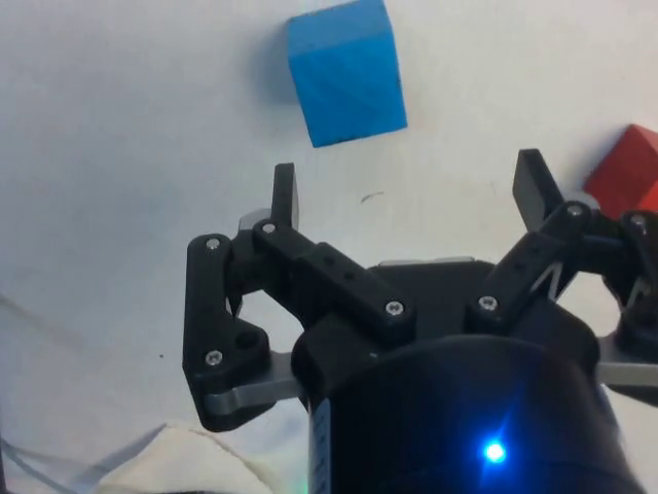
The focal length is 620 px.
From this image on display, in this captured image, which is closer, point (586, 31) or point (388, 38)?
point (388, 38)

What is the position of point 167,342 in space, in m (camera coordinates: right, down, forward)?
(-0.126, 0.065, 0.481)

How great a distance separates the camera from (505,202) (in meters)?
0.404

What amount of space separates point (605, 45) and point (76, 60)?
0.930 ft

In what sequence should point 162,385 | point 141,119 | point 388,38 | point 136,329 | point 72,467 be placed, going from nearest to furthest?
point 388,38 < point 141,119 < point 136,329 < point 162,385 < point 72,467

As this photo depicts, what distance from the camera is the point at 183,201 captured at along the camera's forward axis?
1.302ft

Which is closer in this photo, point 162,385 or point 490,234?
point 490,234

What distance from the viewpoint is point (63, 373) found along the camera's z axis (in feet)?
1.638

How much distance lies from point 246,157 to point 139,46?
0.084 meters

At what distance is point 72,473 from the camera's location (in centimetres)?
58.5

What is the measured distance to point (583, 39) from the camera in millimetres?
337

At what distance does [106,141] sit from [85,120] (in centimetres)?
1.6

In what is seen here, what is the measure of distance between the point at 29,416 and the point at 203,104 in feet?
1.106

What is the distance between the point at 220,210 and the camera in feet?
1.320

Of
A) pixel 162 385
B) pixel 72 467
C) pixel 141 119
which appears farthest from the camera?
pixel 72 467

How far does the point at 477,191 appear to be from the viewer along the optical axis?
39.8 centimetres

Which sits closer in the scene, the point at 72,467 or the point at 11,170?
the point at 11,170

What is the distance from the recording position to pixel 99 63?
338 millimetres

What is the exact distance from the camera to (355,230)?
415 mm

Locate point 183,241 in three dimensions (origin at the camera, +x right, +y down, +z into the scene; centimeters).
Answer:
(-9.8, -1.1, 41.8)

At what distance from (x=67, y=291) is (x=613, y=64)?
0.377m

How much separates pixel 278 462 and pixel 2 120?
37.5 centimetres

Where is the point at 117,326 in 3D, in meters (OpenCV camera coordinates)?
(-0.159, 0.051, 0.468)
